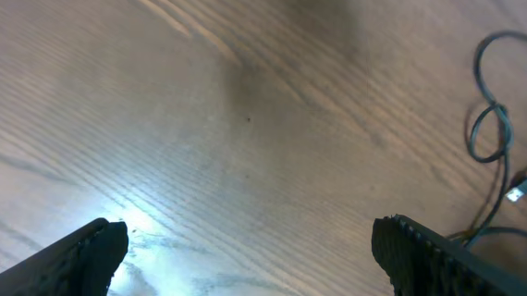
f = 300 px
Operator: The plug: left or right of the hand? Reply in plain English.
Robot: The side of the gripper that the plug is on is the right.
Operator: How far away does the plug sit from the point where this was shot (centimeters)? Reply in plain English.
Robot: From where the picture was taken, the plug is about 34.9cm away.
